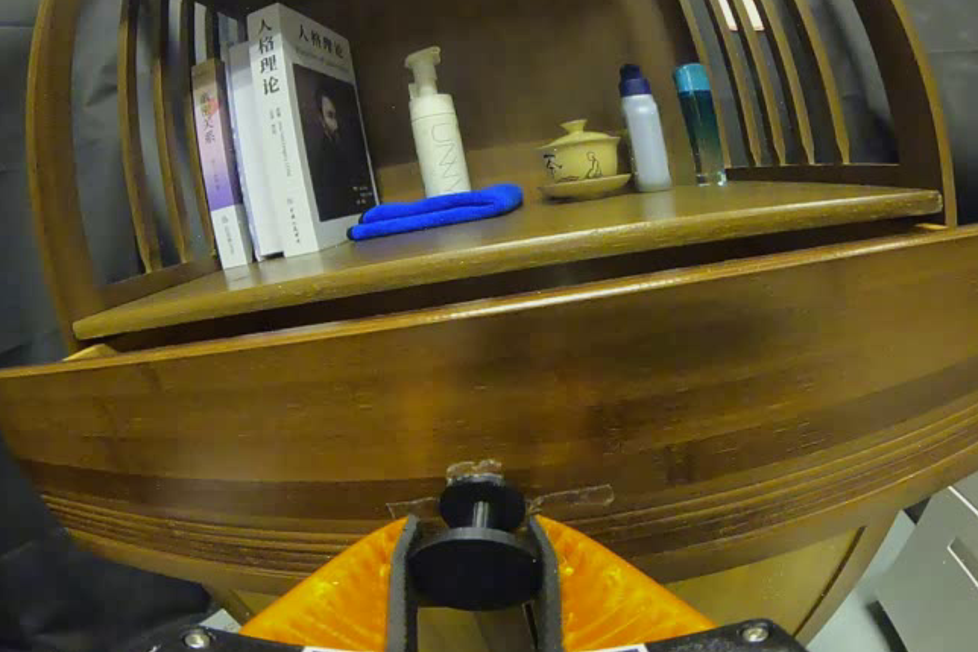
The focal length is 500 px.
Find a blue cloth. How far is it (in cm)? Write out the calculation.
Pixel: (400, 218)
Endpoints: (354, 225), (522, 195)
Apparent size = √((522 - 354)² + (225 - 195)²) = 171 px
Actual size ≈ 17.1 cm
Depth = focal length × actual size / apparent size = 500 × 17.1 / 171 = 50.0 cm
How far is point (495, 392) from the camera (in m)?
0.157
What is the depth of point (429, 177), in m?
0.533
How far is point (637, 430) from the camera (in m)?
0.157
